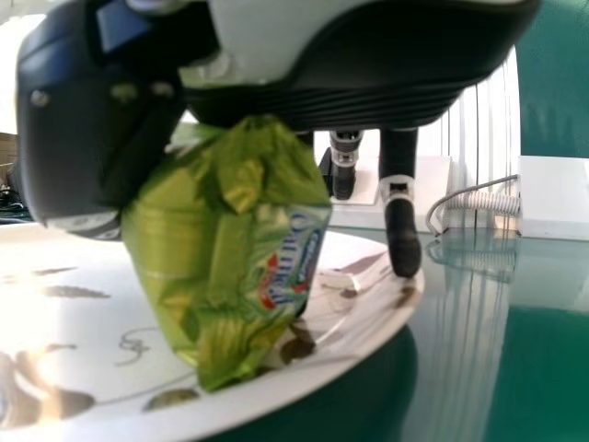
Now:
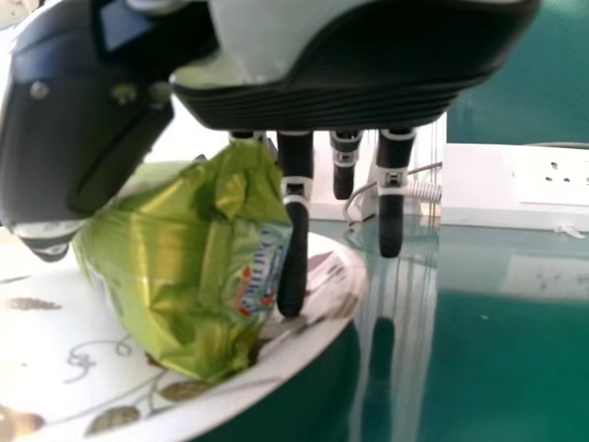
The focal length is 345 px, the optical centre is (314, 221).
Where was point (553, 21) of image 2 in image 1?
out of view
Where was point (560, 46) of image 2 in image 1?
out of view
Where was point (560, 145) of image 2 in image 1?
out of view
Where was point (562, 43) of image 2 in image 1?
out of view
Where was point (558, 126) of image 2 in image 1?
out of view
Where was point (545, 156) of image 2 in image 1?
out of view
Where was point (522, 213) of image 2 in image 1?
out of view
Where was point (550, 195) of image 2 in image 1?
out of view
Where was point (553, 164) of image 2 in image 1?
out of view
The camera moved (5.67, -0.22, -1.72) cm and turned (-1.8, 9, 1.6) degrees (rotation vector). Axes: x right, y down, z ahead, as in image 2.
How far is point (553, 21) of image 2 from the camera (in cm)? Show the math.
Match in image 1: out of view, so can't triangulate
Estimated depth: about 39.4 cm
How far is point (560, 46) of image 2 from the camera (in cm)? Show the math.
Match in image 1: out of view, so can't triangulate
Estimated depth: about 39.6 cm
